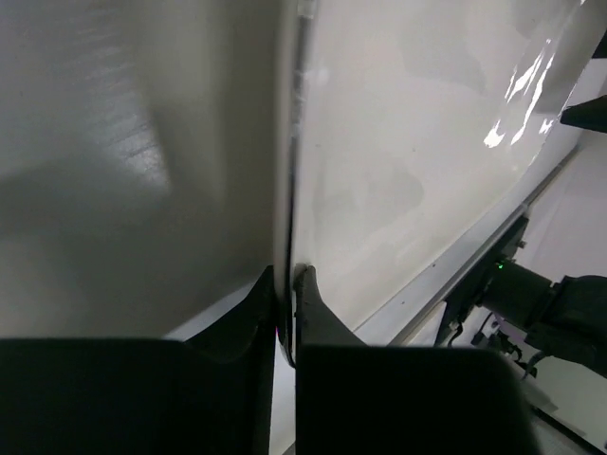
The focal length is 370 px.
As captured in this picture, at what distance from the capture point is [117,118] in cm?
8.5

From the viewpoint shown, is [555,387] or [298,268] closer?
[298,268]

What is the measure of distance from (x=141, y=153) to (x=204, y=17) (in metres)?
0.036

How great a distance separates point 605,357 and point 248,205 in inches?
15.26

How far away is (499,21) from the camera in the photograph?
19.4 centimetres

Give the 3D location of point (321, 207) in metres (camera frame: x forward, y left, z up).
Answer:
(0.155, -0.008, 0.010)

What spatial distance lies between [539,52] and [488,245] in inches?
8.18

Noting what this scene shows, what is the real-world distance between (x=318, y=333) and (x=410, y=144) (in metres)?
0.131

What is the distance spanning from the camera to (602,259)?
0.615 m

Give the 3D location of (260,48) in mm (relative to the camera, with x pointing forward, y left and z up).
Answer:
(102, 12, 50)

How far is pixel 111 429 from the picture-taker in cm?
3.0

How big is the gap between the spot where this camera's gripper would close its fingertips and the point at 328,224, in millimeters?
30

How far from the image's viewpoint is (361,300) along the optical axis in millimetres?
230

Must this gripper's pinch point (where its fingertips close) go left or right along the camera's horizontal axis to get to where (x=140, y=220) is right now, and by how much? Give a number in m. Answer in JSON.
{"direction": "left", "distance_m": 0.038}

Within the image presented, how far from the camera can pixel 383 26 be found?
13.1cm

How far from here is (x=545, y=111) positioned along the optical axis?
1.064 feet

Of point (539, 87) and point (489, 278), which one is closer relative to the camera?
point (539, 87)

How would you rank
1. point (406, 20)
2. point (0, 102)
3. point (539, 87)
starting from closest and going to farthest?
point (0, 102) < point (406, 20) < point (539, 87)

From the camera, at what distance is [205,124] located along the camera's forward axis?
102mm

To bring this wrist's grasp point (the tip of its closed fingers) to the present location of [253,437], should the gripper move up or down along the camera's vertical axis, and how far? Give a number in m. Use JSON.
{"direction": "down", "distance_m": 0.024}

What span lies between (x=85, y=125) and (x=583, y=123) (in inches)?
10.37

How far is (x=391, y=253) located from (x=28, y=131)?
0.193 metres

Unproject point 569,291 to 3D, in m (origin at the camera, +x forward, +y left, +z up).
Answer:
(0.376, -0.272, -0.062)

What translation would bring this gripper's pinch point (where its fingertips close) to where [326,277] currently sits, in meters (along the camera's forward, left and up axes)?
(0.036, -0.018, -0.006)

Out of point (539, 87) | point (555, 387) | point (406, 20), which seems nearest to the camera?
point (406, 20)

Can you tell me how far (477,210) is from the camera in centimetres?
32.4

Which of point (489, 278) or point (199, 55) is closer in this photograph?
point (199, 55)
